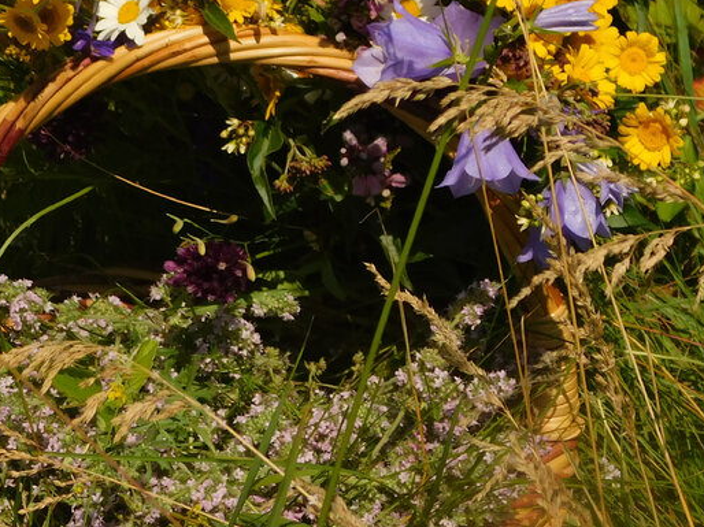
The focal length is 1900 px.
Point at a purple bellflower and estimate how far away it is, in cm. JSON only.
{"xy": [423, 47], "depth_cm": 64.6}
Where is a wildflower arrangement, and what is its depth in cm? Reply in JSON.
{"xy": [215, 434], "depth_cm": 69.8}
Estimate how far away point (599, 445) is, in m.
0.693
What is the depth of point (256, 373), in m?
0.720
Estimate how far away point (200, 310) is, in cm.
73.3
